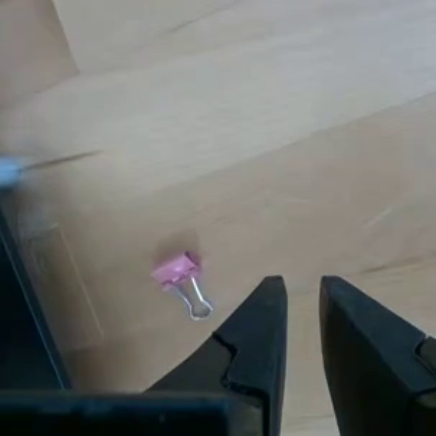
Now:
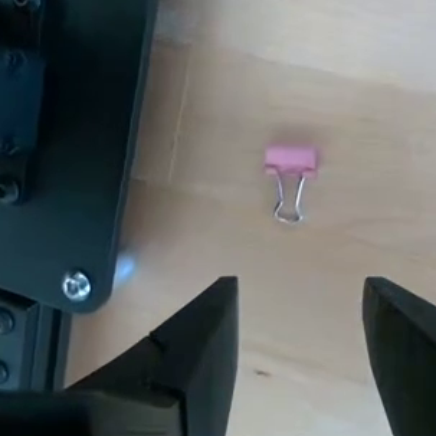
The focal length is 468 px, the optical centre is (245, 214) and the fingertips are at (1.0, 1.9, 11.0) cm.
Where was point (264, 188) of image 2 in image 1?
[172, 301]
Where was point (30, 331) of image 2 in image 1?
out of view
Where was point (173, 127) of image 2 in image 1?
[82, 293]
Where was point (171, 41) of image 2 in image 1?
[43, 232]
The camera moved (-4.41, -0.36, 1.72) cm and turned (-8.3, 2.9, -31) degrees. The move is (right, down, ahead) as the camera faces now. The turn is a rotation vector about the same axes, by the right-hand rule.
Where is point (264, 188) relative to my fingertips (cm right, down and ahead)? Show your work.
In image 1: (172, 301)
Lens distortion: small
Without the rotation = (172, 301) rotated by (8.3, -2.9, 31) degrees = (133, 180)
Disparity in x = 133 - 264 = -131 px
Pixels from centre = 133 - 245 = -112 px
Depth = (focal length * move right - pixels from centre * move ahead) / disparity = (468 * (-4.41) - (-112) * 1.72) / (-131) = (-2063.88 - (-192.64)) / (-131) = -1871.24 / (-131) = 14.3 cm
Right of the camera = (x - centre x) * depth / focal length = (264 - 245) * 14.3 / 468 = 0.6 cm
Down from the camera = (y - centre y) * depth / focal length = (188 - 214) * 14.3 / 468 = -0.8 cm
Offset = (right, down, depth) - fingertips = (0.6, -0.8, 14.3) - (1.0, 1.9, 11.0) = (-0.4, -2.7, 3.3) cm
Between the fingers? no
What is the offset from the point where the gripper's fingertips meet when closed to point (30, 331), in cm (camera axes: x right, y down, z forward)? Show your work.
In image 1: out of view, so can't triangulate
Depth by eye ≈ 15.2 cm
Right of the camera = (x - centre x) * depth / focal length = (30 - 245) * 15.2 / 468 = -7.0 cm
Down from the camera = (y - centre y) * depth / focal length = (331 - 214) * 15.2 / 468 = 3.8 cm
Offset = (right, down, depth) - fingertips = (-7.0, 3.8, 15.2) - (1.0, 1.9, 11.0) = (-8.0, 1.9, 4.2) cm
Between the fingers? no
